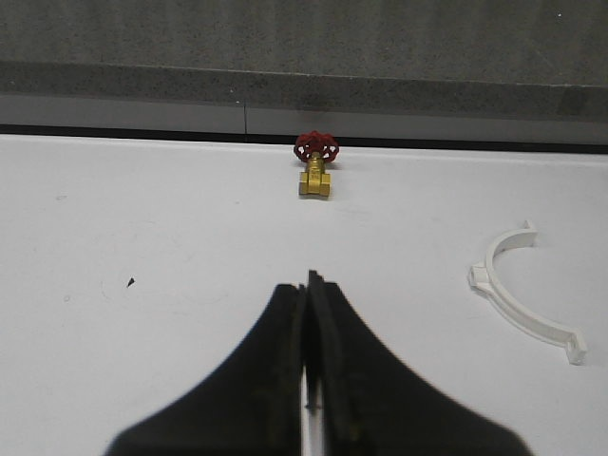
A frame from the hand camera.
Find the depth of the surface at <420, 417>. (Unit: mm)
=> 62 mm
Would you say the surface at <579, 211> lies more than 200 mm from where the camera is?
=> Yes
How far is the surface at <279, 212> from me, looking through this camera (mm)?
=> 492 mm
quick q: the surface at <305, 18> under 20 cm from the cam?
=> No
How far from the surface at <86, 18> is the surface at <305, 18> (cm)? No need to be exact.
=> 27 cm
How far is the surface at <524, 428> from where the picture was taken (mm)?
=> 329 mm
